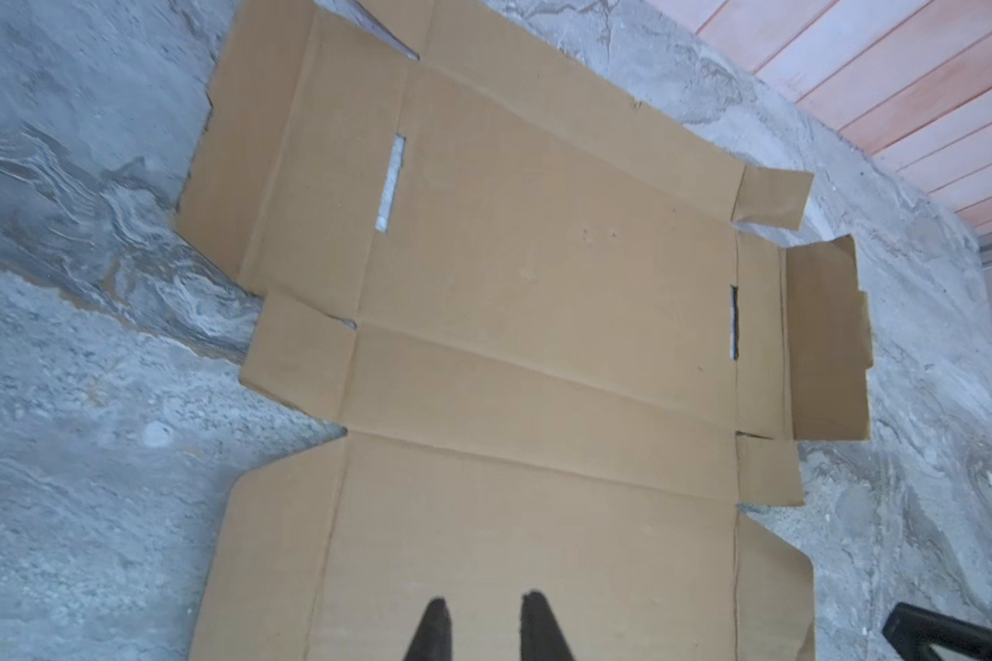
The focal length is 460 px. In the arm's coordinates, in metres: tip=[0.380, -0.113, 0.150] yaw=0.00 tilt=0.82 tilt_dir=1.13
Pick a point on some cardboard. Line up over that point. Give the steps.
Cardboard: at (574, 360)
Going straight down, the gripper lands at: (357, 548)
Offset right in the picture ≈ 0.126 m
Offset up in the picture ≈ 0.096 m
Picture right, in the arm's axes = (cos(yaw), sin(yaw)) = (cos(0.00), sin(0.00)) = (1.000, 0.000)
Picture up, in the arm's axes = (-sin(yaw), cos(yaw)) = (0.000, 1.000)
Move = offset right · picture right + offset up · picture up = 0.126 · (1.000, 0.000) + 0.096 · (0.000, 1.000) = (0.126, 0.096) m
Goal = tip + move = (0.380, -0.113) + (0.126, 0.096) = (0.506, -0.017) m
Length of the move = √(0.126² + 0.096²) = 0.158 m
Lined up already (within 0.02 m)? 0.158 ≥ 0.02, so no
